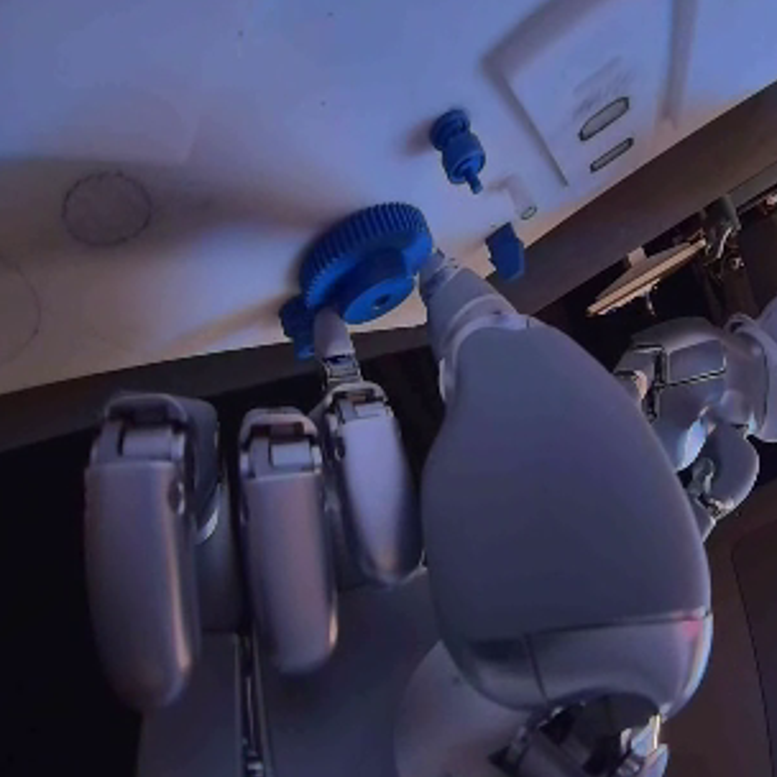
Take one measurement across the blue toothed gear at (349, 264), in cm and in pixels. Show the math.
Real size ~ 4.3 cm
Opposite edges: (329, 231), (379, 315)
Size in pixels = sqrt((379 - 329)**2 + (315 - 231)**2) = 98 px
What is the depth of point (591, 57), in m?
0.084
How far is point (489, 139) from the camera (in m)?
0.119
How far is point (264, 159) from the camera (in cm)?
8.1
